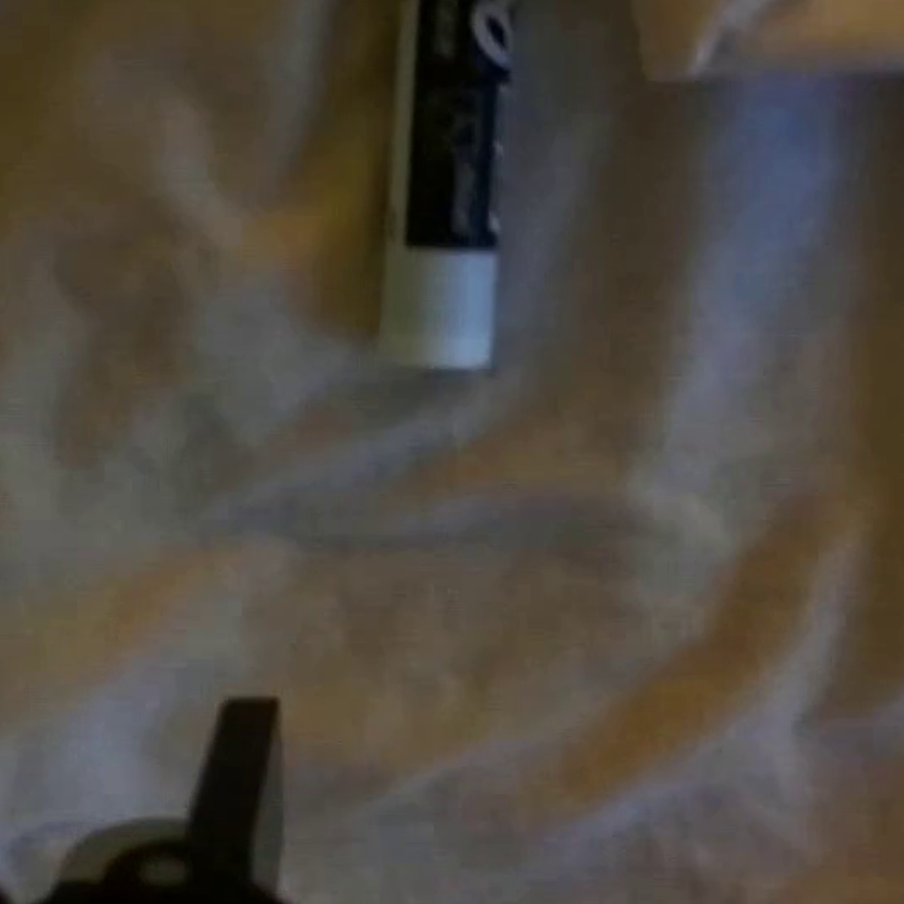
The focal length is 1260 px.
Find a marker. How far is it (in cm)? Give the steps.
Pixel: (450, 151)
Opposite edges: (393, 153), (496, 157)
Apparent span = √((496 - 393)² + (157 - 153)²) = 103 px
Real span ≈ 1.6 cm
Depth = focal length × real span / apparent span = 1260 × 1.6 / 103 = 19.6 cm
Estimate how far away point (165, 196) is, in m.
0.21
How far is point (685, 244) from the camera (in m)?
0.21
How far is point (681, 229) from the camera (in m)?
0.20
